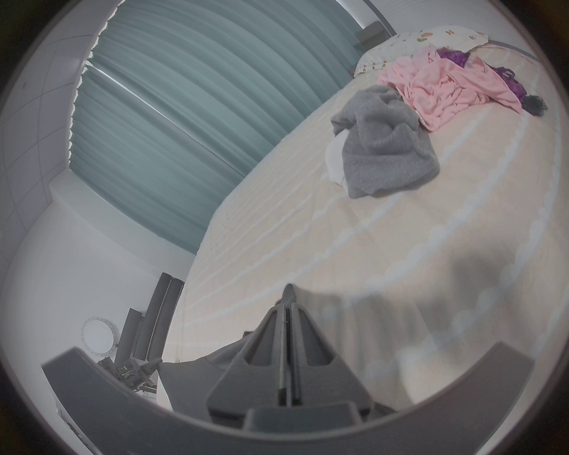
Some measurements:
Input: Between the surface at (240, 130) and the surface at (243, 90), what's the distance?
[1] 33.5 cm
[2] 21.8 cm
[3] 51.3 cm
Output: 1
Input: Which would the camera see as farther away: the surface at (242, 228) or the surface at (369, 272)?
[1] the surface at (369, 272)
[2] the surface at (242, 228)
Output: 2
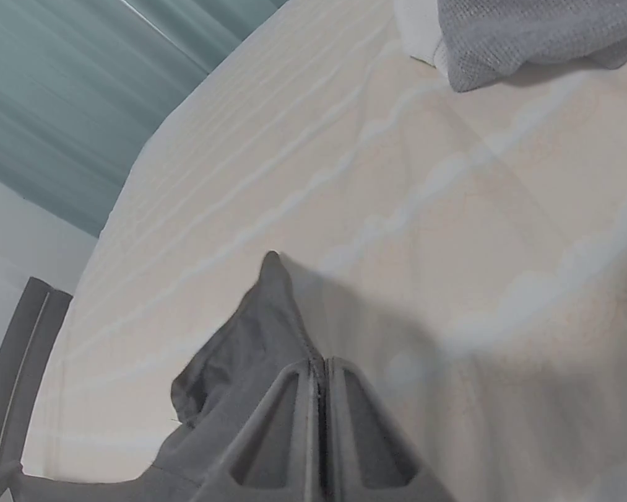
Input: Between the surface at (31, 150) and the surface at (33, 125), what's the distance?
[1] 33.5 cm
[2] 54.9 cm
[3] 20.4 cm
Output: 3
Input: Which would the camera see as farther away: the surface at (73, 4) or the surface at (292, 15)?
[1] the surface at (73, 4)
[2] the surface at (292, 15)
Output: 1
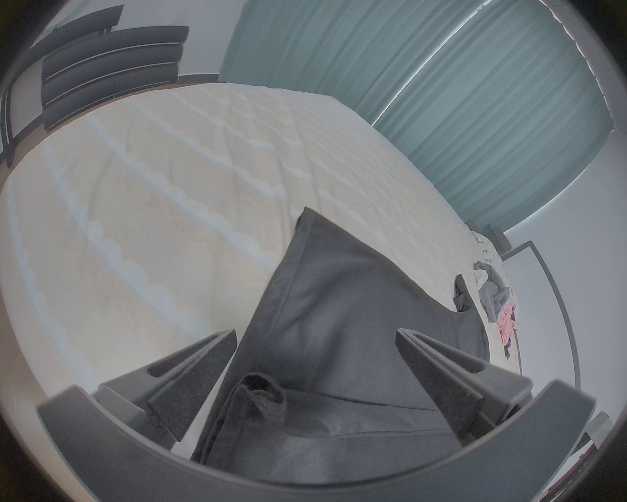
Input: Between the surface at (218, 183) and the surface at (461, 215), what's the distance?
[1] 199.5 cm
[2] 133.0 cm
Output: 1
Input: Which would the camera see as farther away: the surface at (427, 156) or the surface at (218, 183)?
[1] the surface at (218, 183)
[2] the surface at (427, 156)
Output: 2
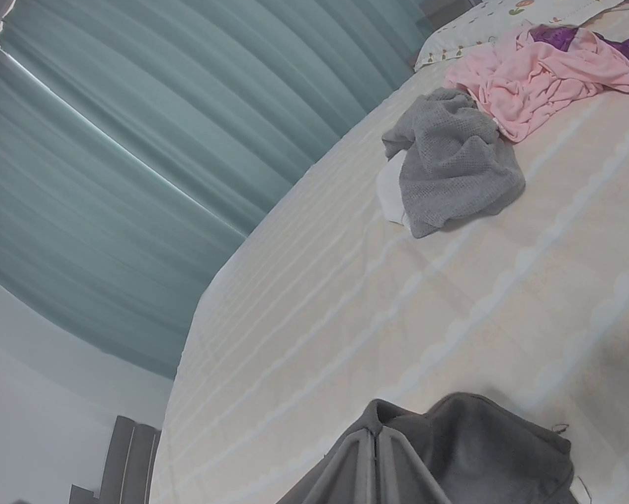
Input: Between the surface at (231, 191) and the surface at (366, 165), what's the distance?
[1] 42.9 cm
[2] 103.9 cm
[3] 66.8 cm
Output: 2
Input: Which would the camera see as farther away: the surface at (142, 329) or the surface at (366, 165)?
[1] the surface at (366, 165)
[2] the surface at (142, 329)
Output: 2
